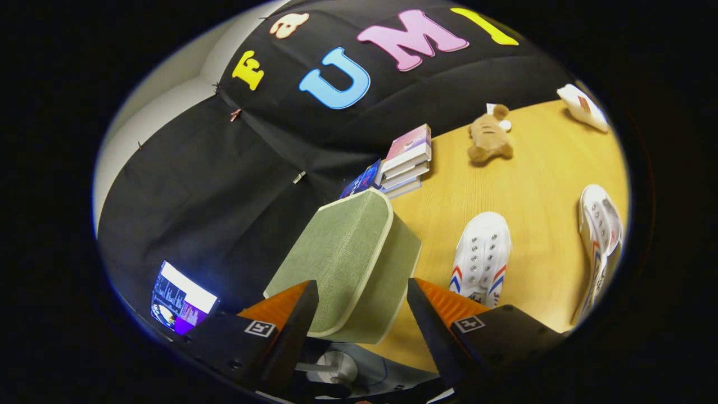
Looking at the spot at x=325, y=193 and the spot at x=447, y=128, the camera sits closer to the spot at x=447, y=128.
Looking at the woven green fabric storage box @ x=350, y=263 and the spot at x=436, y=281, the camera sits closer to the woven green fabric storage box @ x=350, y=263.
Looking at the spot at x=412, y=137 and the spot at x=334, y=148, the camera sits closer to the spot at x=412, y=137.
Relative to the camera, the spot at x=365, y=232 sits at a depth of 27.1cm.
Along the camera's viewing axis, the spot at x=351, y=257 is 24.1cm out.
